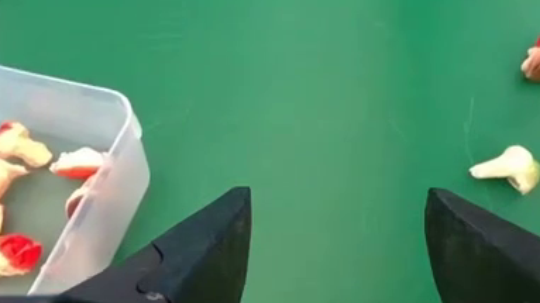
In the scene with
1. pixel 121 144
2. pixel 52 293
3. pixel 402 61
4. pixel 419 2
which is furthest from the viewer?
pixel 419 2

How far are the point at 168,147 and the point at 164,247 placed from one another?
0.241m

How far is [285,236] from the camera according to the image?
0.903 feet

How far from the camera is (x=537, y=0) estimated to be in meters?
0.362

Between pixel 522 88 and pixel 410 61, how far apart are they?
0.082 meters

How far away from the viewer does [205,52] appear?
0.353m

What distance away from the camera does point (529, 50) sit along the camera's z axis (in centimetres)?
31.5

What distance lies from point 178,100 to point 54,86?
0.088 metres

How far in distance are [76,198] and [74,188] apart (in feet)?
0.076

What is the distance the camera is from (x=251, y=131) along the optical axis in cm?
31.4

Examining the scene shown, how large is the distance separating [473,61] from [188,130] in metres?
0.217

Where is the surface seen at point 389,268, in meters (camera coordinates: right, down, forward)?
(0.069, 0.067, 0.261)

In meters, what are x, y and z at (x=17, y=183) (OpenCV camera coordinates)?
(-0.159, 0.020, 0.298)

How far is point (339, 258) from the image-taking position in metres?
0.266

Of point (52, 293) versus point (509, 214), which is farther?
point (509, 214)

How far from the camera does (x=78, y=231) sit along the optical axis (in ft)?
0.748

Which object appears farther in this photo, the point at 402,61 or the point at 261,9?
the point at 261,9

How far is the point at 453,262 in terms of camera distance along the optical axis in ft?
0.305

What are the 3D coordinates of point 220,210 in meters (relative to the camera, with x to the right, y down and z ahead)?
(-0.010, 0.012, 0.092)

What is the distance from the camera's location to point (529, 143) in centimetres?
29.6

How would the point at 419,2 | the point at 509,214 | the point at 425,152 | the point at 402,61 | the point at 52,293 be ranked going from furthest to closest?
the point at 419,2
the point at 402,61
the point at 425,152
the point at 509,214
the point at 52,293

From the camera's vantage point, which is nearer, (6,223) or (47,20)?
(6,223)

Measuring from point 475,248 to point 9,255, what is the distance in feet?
0.837
